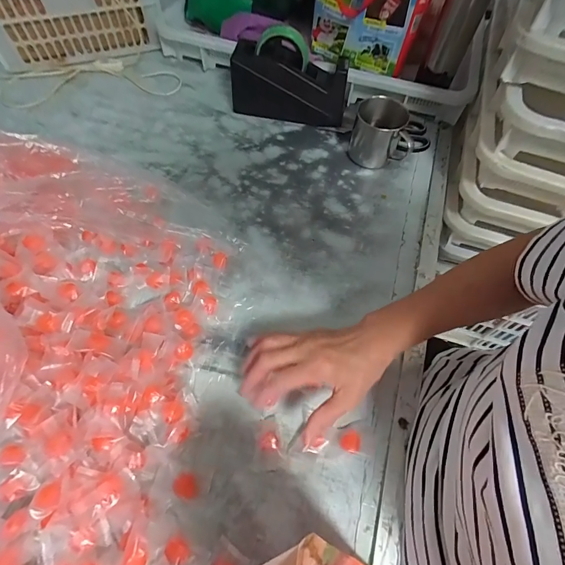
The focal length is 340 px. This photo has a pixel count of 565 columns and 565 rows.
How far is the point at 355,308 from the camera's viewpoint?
17.53 inches

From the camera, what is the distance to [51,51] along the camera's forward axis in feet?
2.192

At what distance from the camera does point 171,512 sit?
0.326 meters

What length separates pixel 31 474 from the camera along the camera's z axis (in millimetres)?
327

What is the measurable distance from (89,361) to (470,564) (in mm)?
374

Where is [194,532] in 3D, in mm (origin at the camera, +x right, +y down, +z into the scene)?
(-82, 234, 321)

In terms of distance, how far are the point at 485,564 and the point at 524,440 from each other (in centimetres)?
9.0

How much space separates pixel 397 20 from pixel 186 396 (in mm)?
638

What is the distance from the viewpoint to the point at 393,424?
377mm

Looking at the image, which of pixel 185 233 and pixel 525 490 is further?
pixel 185 233

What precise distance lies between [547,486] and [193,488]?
292 mm

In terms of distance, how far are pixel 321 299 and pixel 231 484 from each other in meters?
0.235

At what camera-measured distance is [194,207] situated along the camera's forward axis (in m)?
0.491

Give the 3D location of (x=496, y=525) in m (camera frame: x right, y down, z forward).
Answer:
(0.131, 0.149, 0.211)

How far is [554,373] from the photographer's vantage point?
213 mm

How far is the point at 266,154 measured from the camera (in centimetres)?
59.4

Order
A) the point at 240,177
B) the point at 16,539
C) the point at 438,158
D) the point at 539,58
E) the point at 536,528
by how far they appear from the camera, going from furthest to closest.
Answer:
the point at 438,158
the point at 240,177
the point at 539,58
the point at 16,539
the point at 536,528

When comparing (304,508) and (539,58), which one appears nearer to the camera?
(304,508)

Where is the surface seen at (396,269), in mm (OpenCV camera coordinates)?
(160, -19, 486)

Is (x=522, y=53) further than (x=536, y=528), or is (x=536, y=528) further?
(x=522, y=53)

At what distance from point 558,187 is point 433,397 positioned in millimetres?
345

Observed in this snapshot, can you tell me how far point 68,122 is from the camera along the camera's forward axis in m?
0.606

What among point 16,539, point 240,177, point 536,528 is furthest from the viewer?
point 240,177
